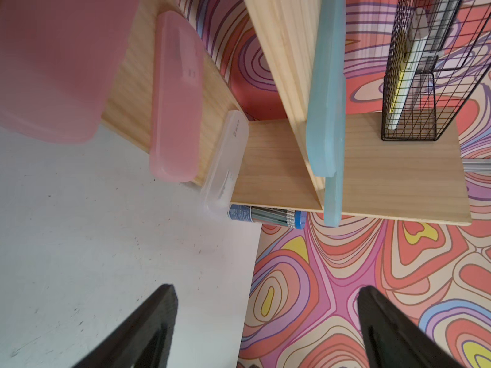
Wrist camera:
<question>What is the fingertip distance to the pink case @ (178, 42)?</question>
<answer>Approximately 32.4 centimeters</answer>
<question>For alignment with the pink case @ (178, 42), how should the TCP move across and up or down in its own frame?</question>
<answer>Left by 13.0 centimeters, up by 11.9 centimeters</answer>
